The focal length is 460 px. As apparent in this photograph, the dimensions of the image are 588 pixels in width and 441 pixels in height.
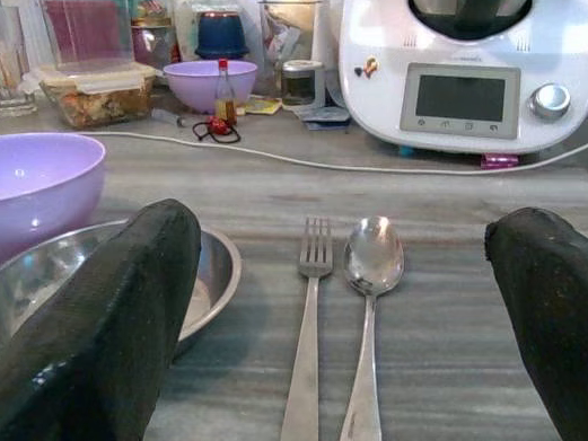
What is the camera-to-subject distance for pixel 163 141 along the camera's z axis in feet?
1.862

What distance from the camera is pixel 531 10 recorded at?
498 mm

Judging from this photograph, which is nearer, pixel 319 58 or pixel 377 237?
pixel 377 237

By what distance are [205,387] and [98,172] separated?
171 mm

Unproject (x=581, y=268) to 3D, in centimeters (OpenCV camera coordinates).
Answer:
(4.5, 0.8, 7.0)

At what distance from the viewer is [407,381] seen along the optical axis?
23.0cm

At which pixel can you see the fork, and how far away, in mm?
[307, 354], 243 mm

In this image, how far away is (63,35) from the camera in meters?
0.617

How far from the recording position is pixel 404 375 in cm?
23.3

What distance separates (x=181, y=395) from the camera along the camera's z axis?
0.225 metres

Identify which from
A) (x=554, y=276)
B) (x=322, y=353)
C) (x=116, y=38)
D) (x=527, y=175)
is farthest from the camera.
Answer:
(x=116, y=38)

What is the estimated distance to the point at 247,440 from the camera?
20.4cm

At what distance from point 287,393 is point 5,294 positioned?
0.166m

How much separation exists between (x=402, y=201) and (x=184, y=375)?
0.253 meters

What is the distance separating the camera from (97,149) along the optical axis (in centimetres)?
35.5

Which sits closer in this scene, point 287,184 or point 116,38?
point 287,184

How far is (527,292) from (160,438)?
179 millimetres

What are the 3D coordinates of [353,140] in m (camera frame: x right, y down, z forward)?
(0.075, -0.101, 0.566)
